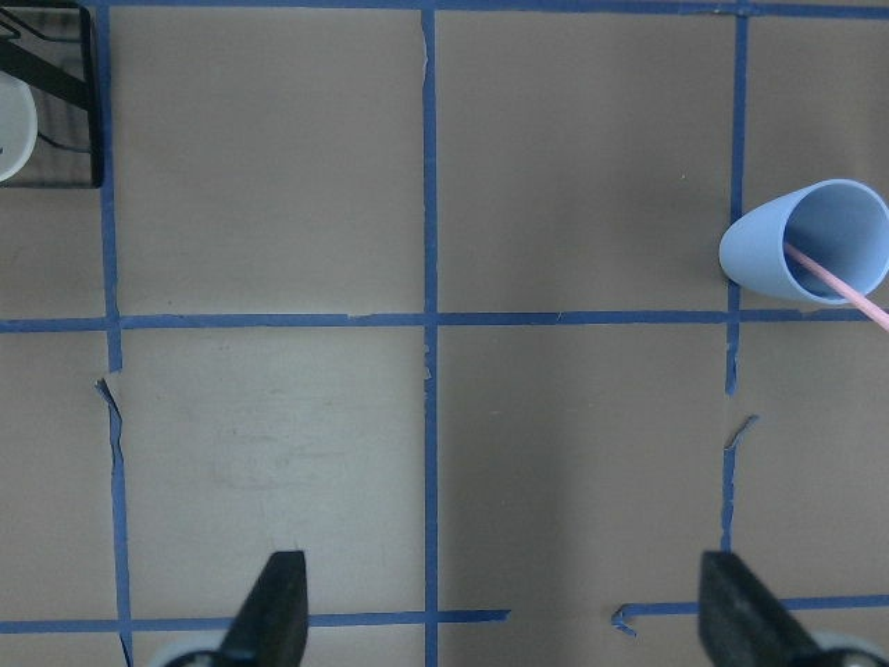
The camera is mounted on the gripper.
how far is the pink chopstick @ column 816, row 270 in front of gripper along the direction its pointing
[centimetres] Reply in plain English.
The approach-axis offset between the TCP and the pink chopstick @ column 816, row 270 is 29.7 centimetres.
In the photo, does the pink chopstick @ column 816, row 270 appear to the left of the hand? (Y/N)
N.
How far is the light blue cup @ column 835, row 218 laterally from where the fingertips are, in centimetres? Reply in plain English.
Relative to the jaws, the side-to-side position of the light blue cup @ column 835, row 218 is 25.6 centimetres right.
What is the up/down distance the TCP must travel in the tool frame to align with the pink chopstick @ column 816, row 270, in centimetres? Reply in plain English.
Measured in the wrist cam image, the pink chopstick @ column 816, row 270's vertical distance from the end effector's aim line is 7.0 centimetres up.
